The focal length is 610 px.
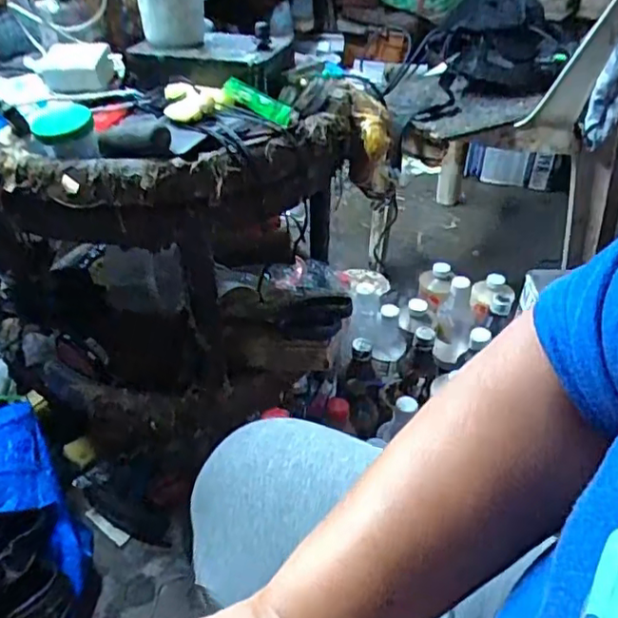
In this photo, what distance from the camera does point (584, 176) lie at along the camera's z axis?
1033mm

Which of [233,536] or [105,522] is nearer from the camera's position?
[233,536]

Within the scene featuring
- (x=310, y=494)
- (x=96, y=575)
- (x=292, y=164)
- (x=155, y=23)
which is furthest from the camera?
(x=96, y=575)

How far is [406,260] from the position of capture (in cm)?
137.3

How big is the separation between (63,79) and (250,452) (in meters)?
0.402

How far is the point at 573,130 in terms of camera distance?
96.7 centimetres

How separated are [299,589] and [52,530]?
22.50 inches

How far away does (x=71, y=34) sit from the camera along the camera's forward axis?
2.196 feet

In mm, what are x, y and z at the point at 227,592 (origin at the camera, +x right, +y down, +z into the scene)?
(-56, 197, 421)

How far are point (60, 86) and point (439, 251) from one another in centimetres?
103.4

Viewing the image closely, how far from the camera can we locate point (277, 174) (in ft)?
1.753

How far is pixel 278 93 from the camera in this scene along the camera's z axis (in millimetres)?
620

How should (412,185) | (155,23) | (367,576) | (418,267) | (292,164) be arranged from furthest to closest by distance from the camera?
(412,185)
(418,267)
(155,23)
(292,164)
(367,576)

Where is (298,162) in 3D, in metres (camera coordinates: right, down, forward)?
(-0.010, -0.133, 0.550)

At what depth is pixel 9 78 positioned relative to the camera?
0.599 metres

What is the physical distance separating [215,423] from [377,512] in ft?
1.398

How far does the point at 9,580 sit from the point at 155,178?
19.03 inches

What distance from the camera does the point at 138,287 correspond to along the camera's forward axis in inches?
29.12

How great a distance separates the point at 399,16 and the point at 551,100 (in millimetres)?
1020

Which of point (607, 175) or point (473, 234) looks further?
point (473, 234)

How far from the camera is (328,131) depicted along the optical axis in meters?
0.584

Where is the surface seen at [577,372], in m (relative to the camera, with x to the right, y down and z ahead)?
(0.117, 0.028, 0.266)

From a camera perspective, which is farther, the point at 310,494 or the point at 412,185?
the point at 412,185
